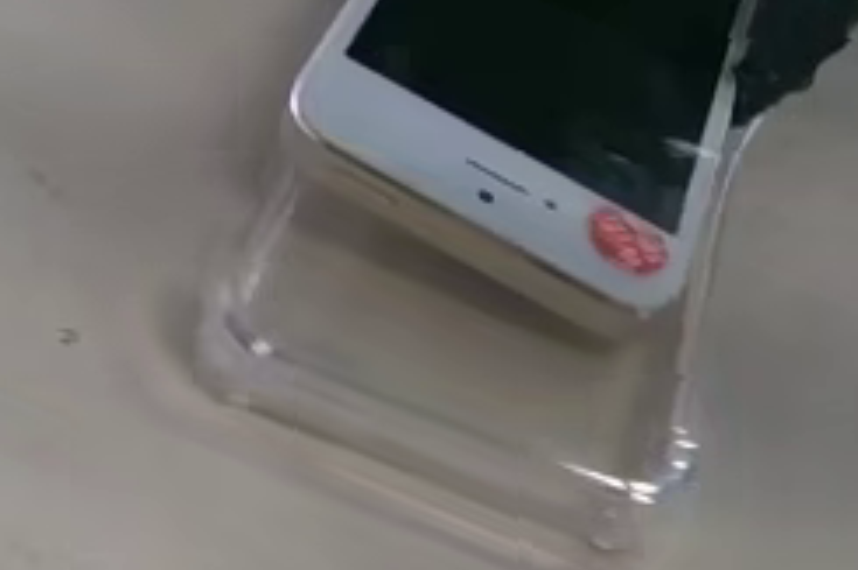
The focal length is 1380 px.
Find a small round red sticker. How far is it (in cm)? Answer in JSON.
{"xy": [625, 239], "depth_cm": 17.2}
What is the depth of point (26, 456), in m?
0.137
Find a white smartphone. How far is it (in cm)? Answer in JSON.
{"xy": [516, 89], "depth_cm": 18.2}
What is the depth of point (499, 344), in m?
0.168
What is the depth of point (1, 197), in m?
0.159
